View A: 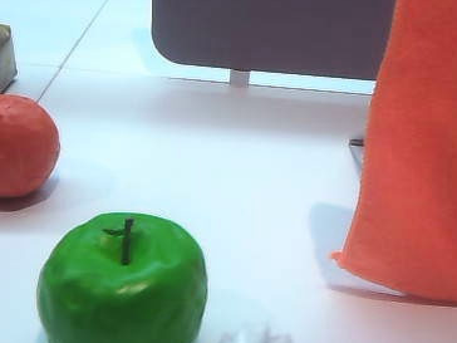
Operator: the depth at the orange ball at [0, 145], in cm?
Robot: 38.1
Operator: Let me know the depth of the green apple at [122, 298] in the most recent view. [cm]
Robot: 25.0
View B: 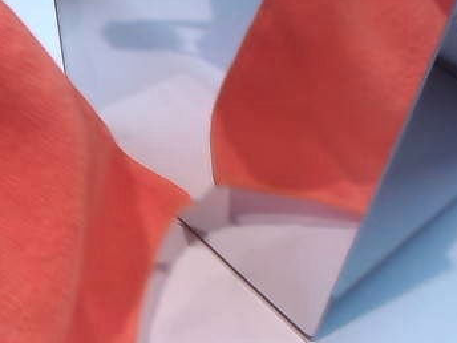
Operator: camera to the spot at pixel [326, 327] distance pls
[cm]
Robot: 28.8
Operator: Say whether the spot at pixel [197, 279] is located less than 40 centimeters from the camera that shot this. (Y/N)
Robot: Y
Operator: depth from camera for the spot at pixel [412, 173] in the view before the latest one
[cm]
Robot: 31.7
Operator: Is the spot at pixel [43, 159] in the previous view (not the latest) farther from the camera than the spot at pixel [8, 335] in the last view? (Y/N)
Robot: Y
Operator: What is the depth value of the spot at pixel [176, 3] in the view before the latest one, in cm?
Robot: 60.8
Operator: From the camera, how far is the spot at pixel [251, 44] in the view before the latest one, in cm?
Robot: 63.1
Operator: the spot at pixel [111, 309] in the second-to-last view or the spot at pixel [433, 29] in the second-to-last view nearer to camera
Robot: spot at pixel [111, 309] in the second-to-last view
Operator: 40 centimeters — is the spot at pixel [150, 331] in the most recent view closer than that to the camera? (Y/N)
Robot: Y
